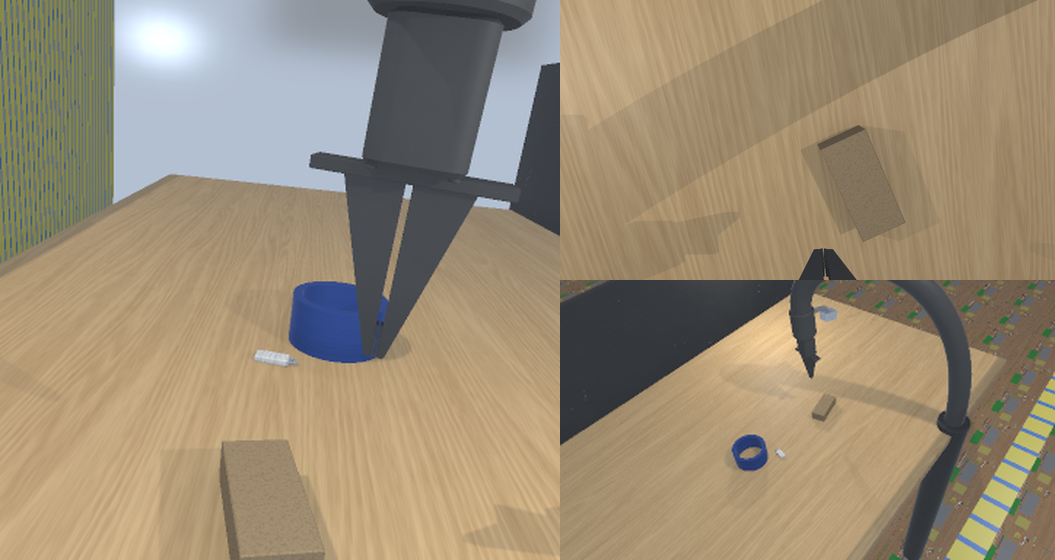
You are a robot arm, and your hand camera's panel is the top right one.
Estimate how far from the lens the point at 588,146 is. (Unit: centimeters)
25.5 cm
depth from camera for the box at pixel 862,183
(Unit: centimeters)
24.5 cm
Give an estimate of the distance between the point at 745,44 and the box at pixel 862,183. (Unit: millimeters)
151 mm
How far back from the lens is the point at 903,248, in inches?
11.3 in
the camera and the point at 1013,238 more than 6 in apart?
Yes
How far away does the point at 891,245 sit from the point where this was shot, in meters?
0.287 m
